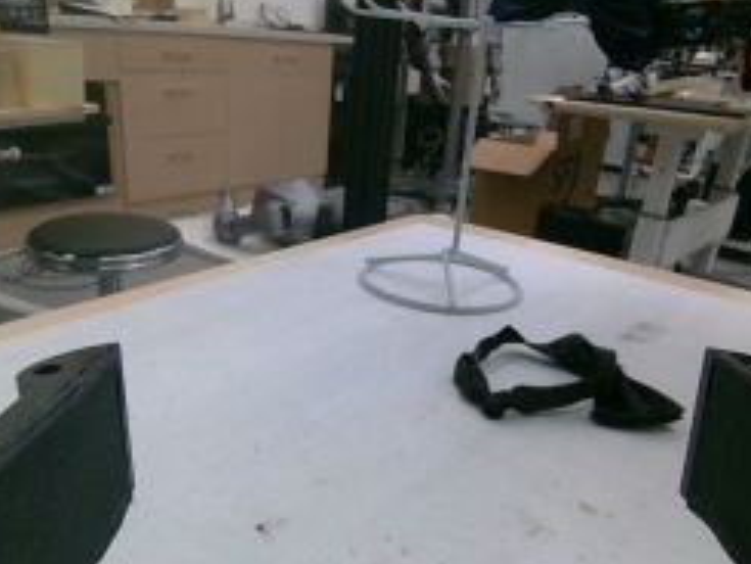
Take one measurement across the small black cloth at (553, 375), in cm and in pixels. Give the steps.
Physical span ≈ 11.0 cm
Opposite edges: (455, 368), (644, 383)
Span in the image = sqrt((644 - 455)^2 + (383 - 368)^2) = 190 px
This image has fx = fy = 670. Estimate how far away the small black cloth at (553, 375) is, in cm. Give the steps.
Distance from the camera = focal length * physical span / span in the image = 670 * 11.0 / 190 = 38.8 cm
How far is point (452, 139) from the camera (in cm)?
347.1
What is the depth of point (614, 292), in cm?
57.2
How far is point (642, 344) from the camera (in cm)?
47.4
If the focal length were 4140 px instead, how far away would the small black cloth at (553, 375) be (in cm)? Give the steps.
Distance from the camera = focal length * physical span / span in the image = 4140 * 11.0 / 190 = 239.7 cm
